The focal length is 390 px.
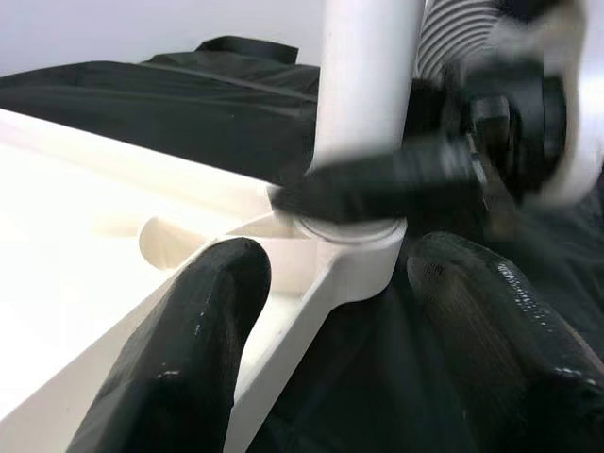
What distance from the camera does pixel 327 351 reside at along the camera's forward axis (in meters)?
0.157

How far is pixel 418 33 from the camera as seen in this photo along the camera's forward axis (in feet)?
0.440

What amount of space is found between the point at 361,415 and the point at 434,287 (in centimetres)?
7.4

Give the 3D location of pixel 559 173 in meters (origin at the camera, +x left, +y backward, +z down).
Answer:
(-0.084, -0.127, -0.017)

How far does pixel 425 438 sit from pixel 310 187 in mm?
97

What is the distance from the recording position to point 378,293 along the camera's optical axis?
0.184 meters

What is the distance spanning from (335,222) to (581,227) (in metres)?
0.183

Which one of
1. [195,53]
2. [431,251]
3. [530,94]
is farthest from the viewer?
[195,53]

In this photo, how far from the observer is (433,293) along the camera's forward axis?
0.086 metres

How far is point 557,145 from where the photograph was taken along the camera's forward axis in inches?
4.86

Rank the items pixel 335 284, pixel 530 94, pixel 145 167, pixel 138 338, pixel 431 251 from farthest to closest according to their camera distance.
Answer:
pixel 145 167 > pixel 335 284 > pixel 530 94 > pixel 431 251 > pixel 138 338

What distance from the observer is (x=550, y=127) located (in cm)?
12.2

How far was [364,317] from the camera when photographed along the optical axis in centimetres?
17.2

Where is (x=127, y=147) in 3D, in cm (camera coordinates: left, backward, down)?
(11.2, -23.7, -4.8)

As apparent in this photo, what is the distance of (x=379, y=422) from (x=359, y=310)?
0.053 metres

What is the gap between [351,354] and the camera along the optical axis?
0.511 ft

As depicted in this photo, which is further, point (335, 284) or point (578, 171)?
point (335, 284)

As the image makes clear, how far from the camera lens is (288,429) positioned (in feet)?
0.425

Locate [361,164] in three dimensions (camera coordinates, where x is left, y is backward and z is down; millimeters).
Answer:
(-19, -136, -21)

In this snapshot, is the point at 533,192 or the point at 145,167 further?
the point at 145,167

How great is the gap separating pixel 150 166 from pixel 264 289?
0.162 meters

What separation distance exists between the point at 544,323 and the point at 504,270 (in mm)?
14

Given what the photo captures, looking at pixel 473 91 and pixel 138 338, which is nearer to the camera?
pixel 138 338
